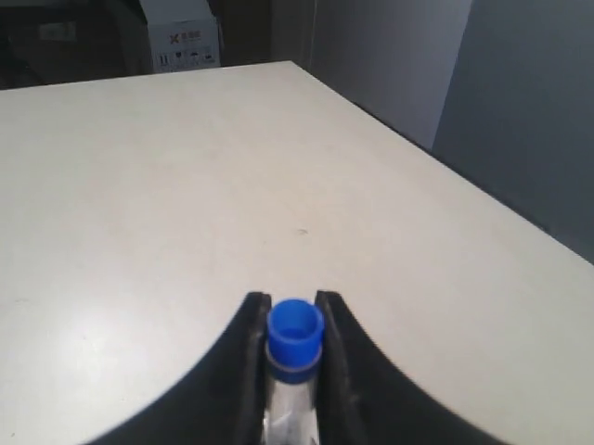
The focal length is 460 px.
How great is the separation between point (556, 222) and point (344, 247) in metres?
0.52

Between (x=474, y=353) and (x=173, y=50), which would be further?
(x=173, y=50)

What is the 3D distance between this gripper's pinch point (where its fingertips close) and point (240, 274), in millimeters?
221

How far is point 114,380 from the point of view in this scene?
0.26m

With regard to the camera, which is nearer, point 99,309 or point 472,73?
point 99,309

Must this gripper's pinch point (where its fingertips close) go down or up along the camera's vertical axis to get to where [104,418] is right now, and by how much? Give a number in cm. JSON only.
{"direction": "down", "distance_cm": 8.2}

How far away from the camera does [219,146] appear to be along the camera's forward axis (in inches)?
19.54

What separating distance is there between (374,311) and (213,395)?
0.842 ft

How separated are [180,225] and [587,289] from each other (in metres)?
0.32

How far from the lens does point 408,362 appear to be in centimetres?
28.3

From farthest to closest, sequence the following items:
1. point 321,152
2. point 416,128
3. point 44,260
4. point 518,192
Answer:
1. point 416,128
2. point 518,192
3. point 321,152
4. point 44,260

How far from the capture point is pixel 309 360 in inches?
3.82

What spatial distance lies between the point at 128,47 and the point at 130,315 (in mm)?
1510

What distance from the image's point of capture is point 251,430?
0.07 m

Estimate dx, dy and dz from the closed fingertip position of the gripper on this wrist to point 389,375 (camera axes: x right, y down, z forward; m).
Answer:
(0.017, -0.002, -0.041)

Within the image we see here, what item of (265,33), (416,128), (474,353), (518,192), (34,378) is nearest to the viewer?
(34,378)

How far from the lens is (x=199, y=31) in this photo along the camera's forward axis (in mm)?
1426

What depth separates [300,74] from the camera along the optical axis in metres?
0.70

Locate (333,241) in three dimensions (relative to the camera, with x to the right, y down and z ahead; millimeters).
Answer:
(31, 31, 375)

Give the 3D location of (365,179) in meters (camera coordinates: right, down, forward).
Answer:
(0.069, -0.024, 0.458)

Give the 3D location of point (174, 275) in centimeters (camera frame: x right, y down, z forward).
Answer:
(-8.8, 5.2, 33.2)

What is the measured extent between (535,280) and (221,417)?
345 millimetres

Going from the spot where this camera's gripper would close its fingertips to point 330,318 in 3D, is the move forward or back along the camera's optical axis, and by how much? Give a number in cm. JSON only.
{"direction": "back", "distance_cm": 2.1}

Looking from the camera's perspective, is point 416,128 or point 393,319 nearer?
point 393,319

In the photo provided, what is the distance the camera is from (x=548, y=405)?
26.4cm

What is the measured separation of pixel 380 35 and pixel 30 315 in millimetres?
989

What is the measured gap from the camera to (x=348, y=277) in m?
0.34
